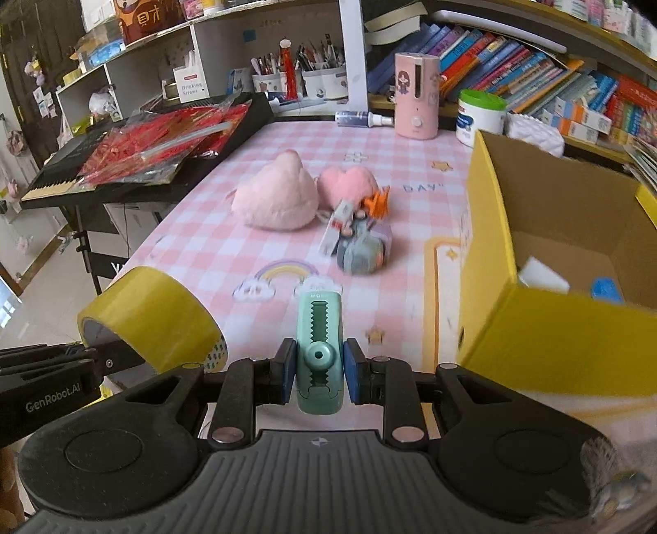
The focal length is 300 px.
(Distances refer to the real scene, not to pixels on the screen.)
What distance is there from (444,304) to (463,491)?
0.245 m

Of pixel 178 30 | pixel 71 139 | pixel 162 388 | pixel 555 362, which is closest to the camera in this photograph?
pixel 162 388

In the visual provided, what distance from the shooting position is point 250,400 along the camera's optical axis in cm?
7.0

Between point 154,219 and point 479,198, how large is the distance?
121.7 centimetres

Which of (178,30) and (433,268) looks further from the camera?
(178,30)

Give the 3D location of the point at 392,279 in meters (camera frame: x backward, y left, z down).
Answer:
(-0.293, -0.074, 0.006)

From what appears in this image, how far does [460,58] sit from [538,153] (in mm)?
437

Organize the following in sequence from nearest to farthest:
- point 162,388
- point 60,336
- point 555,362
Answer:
1. point 162,388
2. point 555,362
3. point 60,336

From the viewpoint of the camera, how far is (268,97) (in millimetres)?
728

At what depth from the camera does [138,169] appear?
443mm

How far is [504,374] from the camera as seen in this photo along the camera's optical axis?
0.182 m

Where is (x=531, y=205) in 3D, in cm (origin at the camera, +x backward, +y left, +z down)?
(-28.8, -25.1, -7.9)

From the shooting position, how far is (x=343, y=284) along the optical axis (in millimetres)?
297

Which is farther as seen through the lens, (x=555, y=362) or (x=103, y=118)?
(x=103, y=118)

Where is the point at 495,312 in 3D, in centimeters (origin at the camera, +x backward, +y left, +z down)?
(-14.6, -9.7, 2.2)

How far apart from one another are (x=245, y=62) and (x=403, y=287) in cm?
91.3

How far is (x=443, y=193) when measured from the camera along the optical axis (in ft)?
1.279

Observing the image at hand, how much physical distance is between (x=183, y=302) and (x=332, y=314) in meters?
0.075

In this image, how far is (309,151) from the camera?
1.697 feet

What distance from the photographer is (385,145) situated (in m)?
0.512

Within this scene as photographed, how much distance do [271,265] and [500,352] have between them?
0.236m

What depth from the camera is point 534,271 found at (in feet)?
0.786

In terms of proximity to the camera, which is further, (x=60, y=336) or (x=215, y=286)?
(x=60, y=336)
